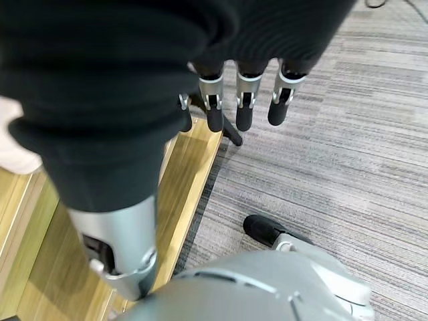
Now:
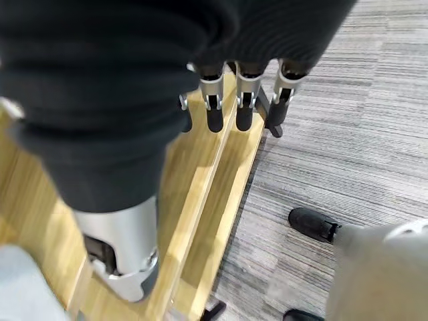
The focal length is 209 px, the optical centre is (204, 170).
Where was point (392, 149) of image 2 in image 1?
[337, 162]
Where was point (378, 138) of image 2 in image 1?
[326, 151]
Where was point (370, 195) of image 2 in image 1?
[316, 204]
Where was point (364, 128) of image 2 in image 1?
[314, 141]
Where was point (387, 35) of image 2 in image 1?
[341, 54]
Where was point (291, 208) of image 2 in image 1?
[246, 215]
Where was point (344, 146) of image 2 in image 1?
[296, 157]
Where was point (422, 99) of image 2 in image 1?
[367, 116]
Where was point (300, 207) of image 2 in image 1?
[254, 214]
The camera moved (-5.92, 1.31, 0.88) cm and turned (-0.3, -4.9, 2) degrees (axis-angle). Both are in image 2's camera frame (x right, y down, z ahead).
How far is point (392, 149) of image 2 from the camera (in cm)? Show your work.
Match in image 1: (337, 162)
Lens distortion: small
Corrected for the turn = (337, 162) rotated by (0.3, 4.9, -2) degrees = (363, 155)
Disparity in x = 363 - 392 = -29 px
Pixels from centre = 363 - 204 = 159 px
Depth = (focal length × move right - pixels from centre × move ahead) / disparity = (209 × (-5.92) - 159 × 0.88) / (-29) = (-1237.28 - 139.92) / (-29) = -1377.2 / (-29) = 47.5 cm
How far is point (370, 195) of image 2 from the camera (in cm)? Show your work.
Match in image 1: (316, 204)
Lens distortion: small
Corrected for the turn = (316, 204) rotated by (0.3, 4.9, -2) degrees = (341, 200)
Disparity in x = 341 - 370 = -29 px
Pixels from centre = 341 - 204 = 137 px
Depth = (focal length × move right - pixels from centre × move ahead) / disparity = (209 × (-5.92) - 137 × 0.88) / (-29) = (-1237.28 - 120.56) / (-29) = -1357.84 / (-29) = 46.8 cm
